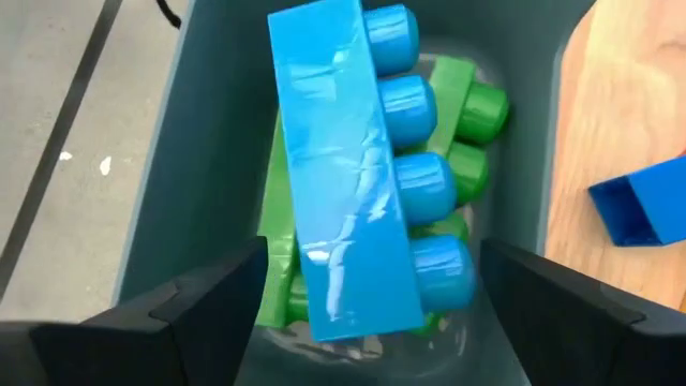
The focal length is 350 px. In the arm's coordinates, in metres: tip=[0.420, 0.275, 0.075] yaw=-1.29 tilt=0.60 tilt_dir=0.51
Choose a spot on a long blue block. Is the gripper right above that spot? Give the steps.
Long blue block: at (377, 268)
Where the gripper would land: (377, 257)
Gap right in the image ≈ 0.000 m
Gap up in the image ≈ -0.003 m
Image right, in the arm's axes = (cos(yaw), sin(yaw)) = (cos(-1.29), sin(-1.29)) = (0.277, -0.961)
Image up, in the arm's axes = (-sin(yaw), cos(yaw)) = (0.961, 0.277)
Move = gap right × image right + gap up × image up = 0.000 × (0.277, -0.961) + (-0.003) × (0.961, 0.277) = (-0.003, -0.001) m
New position = tip + move = (0.420, 0.275) + (-0.003, -0.001) = (0.417, 0.274) m
Distance to move = √((-0.003)² + (-0.001)²) = 0.003 m
Lined up (within 0.02 m)? 0.003 < 0.02, so yes
